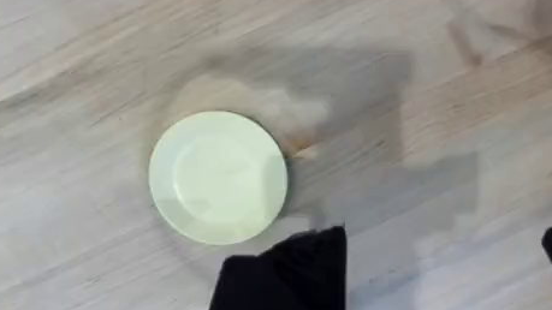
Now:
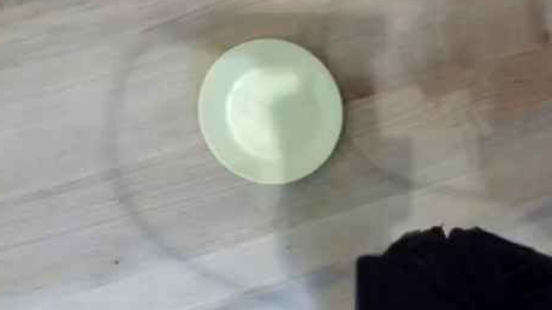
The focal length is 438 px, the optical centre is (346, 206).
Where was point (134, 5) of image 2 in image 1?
[79, 104]
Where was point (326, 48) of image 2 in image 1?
[260, 109]
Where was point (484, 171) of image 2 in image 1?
[441, 197]
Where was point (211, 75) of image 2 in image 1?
[156, 153]
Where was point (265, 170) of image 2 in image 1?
[221, 232]
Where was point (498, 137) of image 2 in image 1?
[448, 162]
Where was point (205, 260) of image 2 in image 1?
out of view
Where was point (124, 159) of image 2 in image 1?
[93, 241]
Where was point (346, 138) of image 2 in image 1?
[296, 189]
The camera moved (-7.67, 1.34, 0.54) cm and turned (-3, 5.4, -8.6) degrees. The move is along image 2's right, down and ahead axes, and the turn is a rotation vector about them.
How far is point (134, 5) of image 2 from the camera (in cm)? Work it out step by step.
Same point in image 1: (79, 104)
Lens distortion: small
Corrected for the turn = (79, 104) rotated by (3, -5.4, 8.6) degrees = (36, 27)
Disparity in x = 36 − 134 = -98 px
Pixels from centre = 36 − 346 = -310 px
Depth = (focal length × move right − pixels from centre × move ahead) ÷ disparity = (438 × (-7.67) − (-310) × 0.54) ÷ (-98) = (-3359.46 − (-167.4)) ÷ (-98) = -3192.06 ÷ (-98) = 32.6 cm
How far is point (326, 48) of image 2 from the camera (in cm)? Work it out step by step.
Same point in image 1: (260, 109)
Lens distortion: small
Corrected for the turn = (260, 109) rotated by (3, -5.4, 8.6) degrees = (233, 67)
Disparity in x = 233 − 326 = -93 px
Pixels from centre = 233 − 346 = -113 px
Depth = (focal length × move right − pixels from centre × move ahead) ÷ disparity = (438 × (-7.67) − (-113) × 0.54) ÷ (-93) = (-3359.46 − (-61.02)) ÷ (-93) = -3298.44 ÷ (-93) = 35.5 cm
